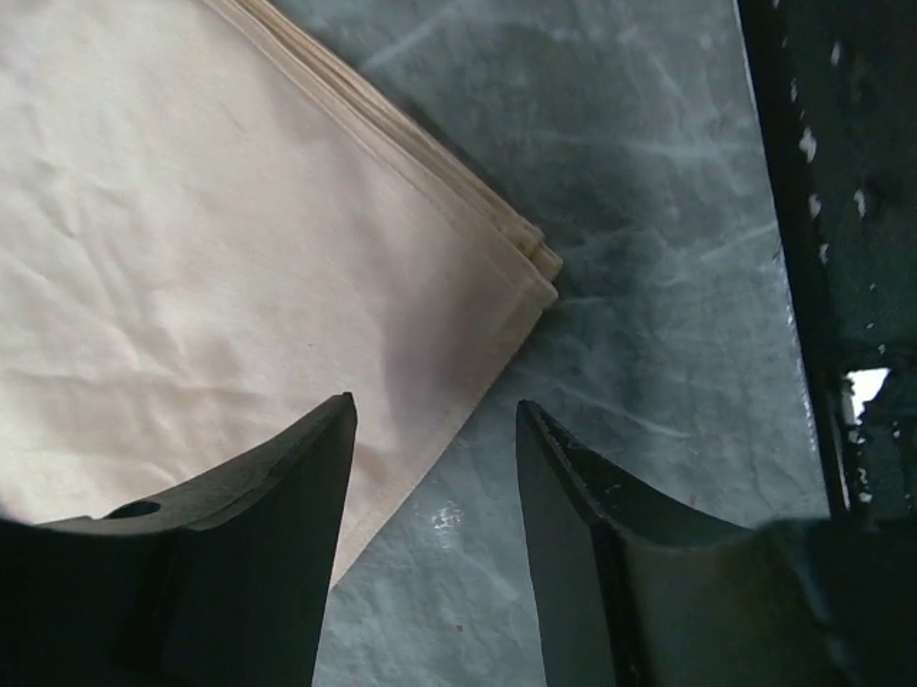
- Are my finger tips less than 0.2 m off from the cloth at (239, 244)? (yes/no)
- Yes.
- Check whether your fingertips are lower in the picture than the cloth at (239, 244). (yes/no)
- Yes.
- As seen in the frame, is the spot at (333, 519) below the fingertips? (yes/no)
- Yes.
